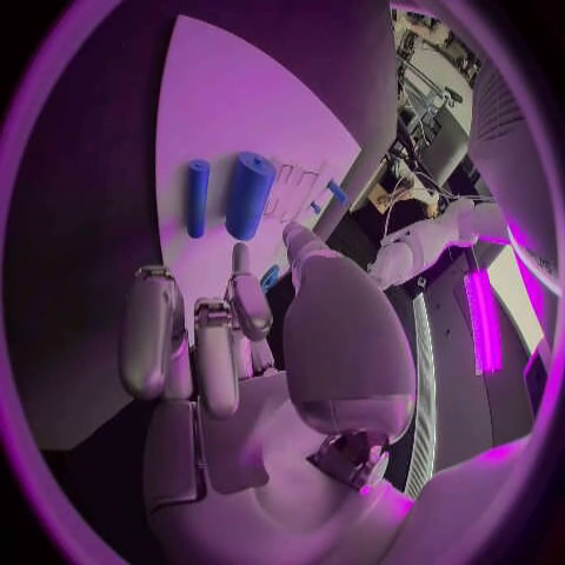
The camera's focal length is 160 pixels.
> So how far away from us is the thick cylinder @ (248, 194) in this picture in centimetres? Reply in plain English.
I'd say 11.1 centimeters.
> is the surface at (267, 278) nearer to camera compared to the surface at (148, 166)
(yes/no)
no
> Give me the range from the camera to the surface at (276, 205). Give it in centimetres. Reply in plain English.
Estimated at 18.1 centimeters.
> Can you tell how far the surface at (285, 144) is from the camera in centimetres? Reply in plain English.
About 13.6 centimeters.
